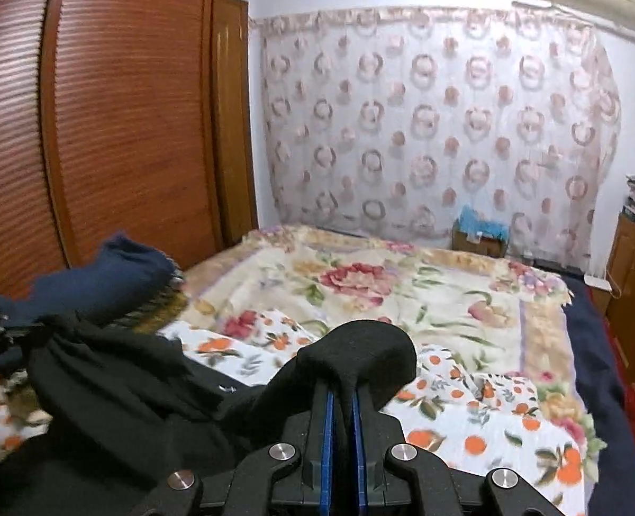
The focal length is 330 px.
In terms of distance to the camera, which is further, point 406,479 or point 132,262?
point 132,262

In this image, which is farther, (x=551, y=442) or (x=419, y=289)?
(x=419, y=289)

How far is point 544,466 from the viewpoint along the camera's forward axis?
0.664ft

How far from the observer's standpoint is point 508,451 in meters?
0.227

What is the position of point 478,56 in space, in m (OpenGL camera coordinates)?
(0.869, 1.205, -1.527)

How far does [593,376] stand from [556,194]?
4.475 feet

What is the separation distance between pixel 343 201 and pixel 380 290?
1.222 m

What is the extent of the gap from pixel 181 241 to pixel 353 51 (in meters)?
1.529

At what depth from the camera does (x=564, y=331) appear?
0.776 m

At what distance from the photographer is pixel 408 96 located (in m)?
1.794

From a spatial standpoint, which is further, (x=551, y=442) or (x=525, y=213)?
(x=525, y=213)

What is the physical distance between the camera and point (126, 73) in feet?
2.881

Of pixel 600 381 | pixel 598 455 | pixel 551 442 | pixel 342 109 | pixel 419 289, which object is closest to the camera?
pixel 551 442

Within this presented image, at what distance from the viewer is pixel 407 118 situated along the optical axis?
1.848 m

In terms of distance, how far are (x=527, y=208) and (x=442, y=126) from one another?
2.242 feet

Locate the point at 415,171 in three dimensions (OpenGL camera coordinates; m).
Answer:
(0.577, 0.538, -1.932)

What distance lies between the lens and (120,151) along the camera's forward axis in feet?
3.120

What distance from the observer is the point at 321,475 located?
0.207 feet

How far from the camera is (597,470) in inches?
13.90

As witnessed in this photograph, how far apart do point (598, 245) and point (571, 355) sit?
1356 millimetres

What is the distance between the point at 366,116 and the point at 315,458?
6.935 feet

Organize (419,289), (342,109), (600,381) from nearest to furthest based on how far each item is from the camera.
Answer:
(600,381) → (419,289) → (342,109)

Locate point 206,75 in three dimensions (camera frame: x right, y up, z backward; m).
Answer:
(-0.479, 0.796, -1.242)
